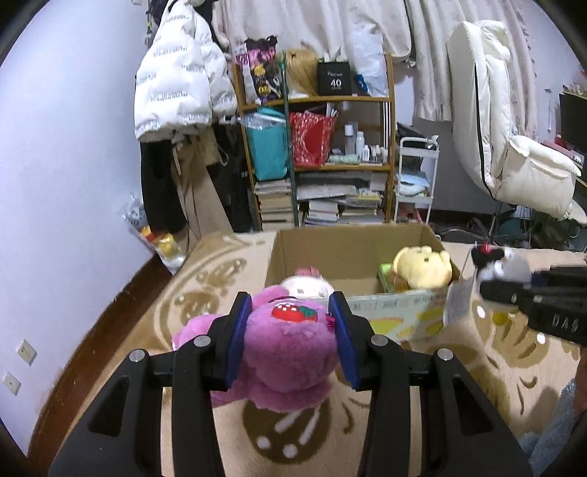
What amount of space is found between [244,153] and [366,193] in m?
0.66

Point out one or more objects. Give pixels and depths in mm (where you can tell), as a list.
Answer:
- open cardboard box (349, 242): 351 mm
- yellow plush (422, 268): 228 mm
- white recliner (514, 147)
- cluttered wooden shelf (319, 147): 955 mm
- white cart (415, 180): 959 mm

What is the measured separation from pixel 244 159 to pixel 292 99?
40.8 centimetres

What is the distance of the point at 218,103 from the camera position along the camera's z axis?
77.1 centimetres

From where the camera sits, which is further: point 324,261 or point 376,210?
point 376,210

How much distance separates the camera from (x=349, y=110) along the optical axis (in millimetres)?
1067

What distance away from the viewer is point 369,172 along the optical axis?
3.416ft

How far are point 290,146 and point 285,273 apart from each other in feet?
2.33

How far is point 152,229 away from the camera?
93.1cm

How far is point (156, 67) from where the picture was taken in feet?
1.73

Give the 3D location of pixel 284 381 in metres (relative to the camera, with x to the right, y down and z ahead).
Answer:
(-0.003, 0.068, 0.094)

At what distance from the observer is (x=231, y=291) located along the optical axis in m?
0.40

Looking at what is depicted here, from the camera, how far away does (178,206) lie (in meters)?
0.97

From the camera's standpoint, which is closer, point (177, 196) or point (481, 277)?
point (481, 277)

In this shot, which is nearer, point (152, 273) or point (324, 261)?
point (324, 261)

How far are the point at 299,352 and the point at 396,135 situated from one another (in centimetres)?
103.7

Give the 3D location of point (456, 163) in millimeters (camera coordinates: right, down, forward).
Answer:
(1021, -463, 1057)

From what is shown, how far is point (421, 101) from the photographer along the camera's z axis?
85.4 cm
